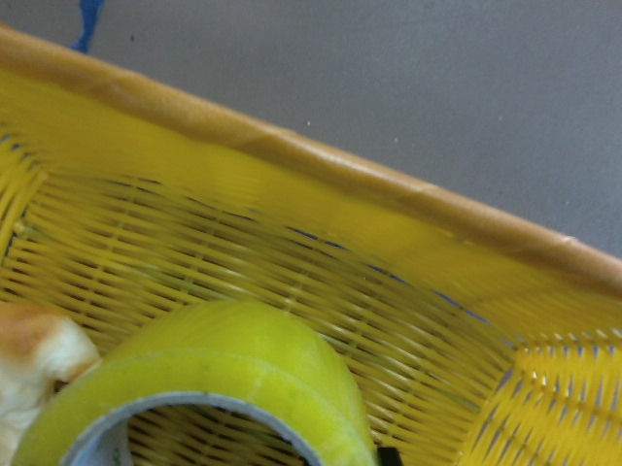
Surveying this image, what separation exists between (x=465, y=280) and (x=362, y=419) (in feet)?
0.236

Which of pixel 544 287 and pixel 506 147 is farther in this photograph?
pixel 506 147

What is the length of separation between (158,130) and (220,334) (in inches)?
2.49

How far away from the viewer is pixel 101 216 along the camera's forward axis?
0.607 ft

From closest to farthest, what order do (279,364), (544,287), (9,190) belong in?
1. (279,364)
2. (544,287)
3. (9,190)

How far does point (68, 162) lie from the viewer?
17.7cm

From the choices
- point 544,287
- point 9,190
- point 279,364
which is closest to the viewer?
point 279,364

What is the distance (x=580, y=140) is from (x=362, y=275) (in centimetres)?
11.1

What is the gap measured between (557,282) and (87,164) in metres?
0.173

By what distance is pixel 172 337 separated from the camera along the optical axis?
11.2 centimetres

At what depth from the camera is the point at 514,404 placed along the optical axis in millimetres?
184

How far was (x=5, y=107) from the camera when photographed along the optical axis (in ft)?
0.488

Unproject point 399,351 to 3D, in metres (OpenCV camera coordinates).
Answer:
(0.037, 0.051, 0.190)

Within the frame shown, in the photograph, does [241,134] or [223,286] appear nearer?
[241,134]

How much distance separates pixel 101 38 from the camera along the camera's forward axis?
192 mm

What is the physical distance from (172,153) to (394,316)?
109 millimetres

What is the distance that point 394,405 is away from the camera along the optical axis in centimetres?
19.2

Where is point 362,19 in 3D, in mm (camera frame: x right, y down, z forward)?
(21, -90, 191)

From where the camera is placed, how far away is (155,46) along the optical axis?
0.629 ft

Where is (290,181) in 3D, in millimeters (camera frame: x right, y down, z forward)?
(-7, -15, 137)

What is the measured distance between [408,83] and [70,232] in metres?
0.155

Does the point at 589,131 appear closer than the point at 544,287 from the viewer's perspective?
No

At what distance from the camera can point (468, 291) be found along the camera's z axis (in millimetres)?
175
